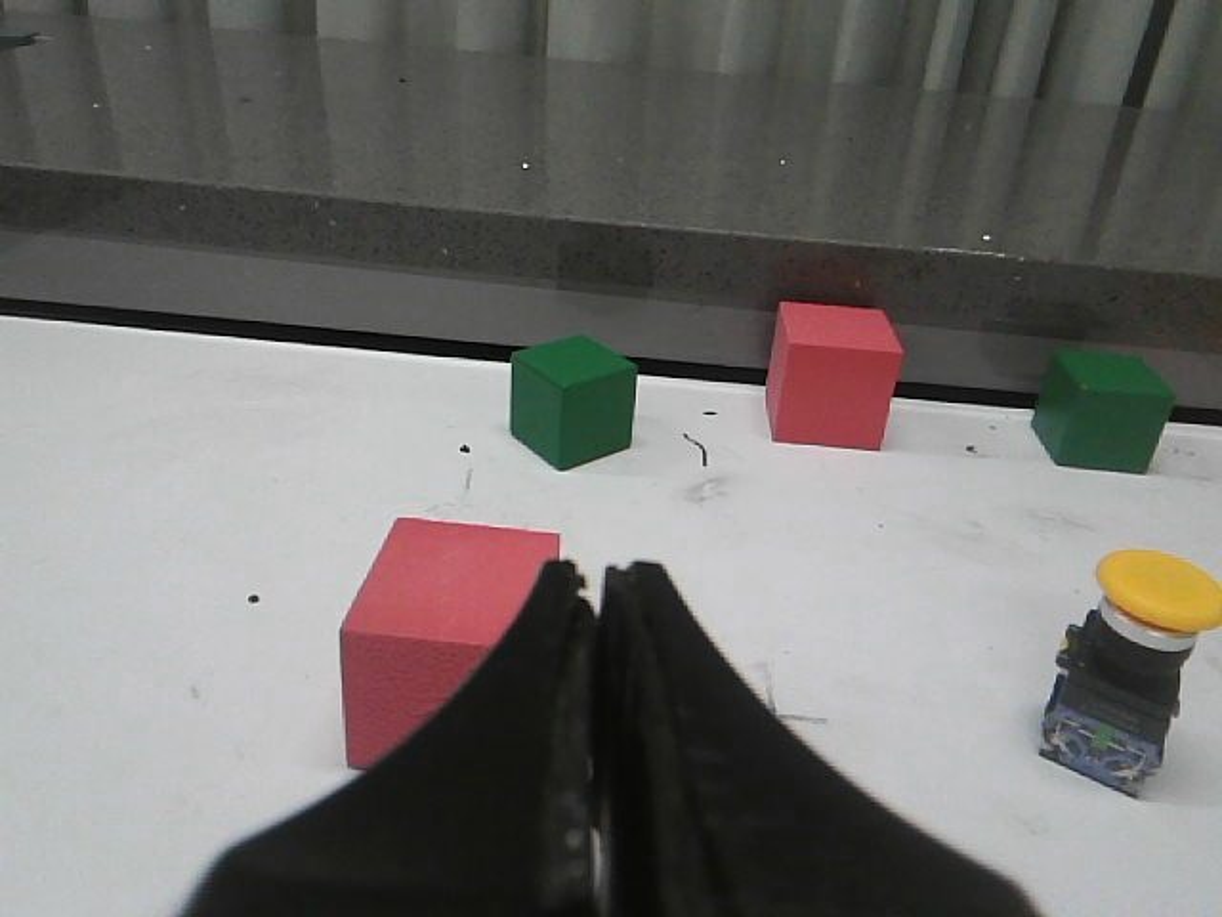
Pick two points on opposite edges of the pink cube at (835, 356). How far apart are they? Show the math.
True span: about 7.9 cm
Edge pixels: (828, 444), (840, 307)
Apparent span = sqrt((840 - 828)^2 + (444 - 307)^2) = 138 px
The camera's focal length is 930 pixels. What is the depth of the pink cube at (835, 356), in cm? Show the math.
Depth = focal length * true span / apparent span = 930 * 7.9 / 138 = 53.2 cm
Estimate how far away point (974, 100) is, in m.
1.04
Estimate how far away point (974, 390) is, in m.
0.58
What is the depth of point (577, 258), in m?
0.56
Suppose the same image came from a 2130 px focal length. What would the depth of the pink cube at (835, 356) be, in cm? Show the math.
Depth = focal length * true span / apparent span = 2130 * 7.9 / 138 = 121.9 cm
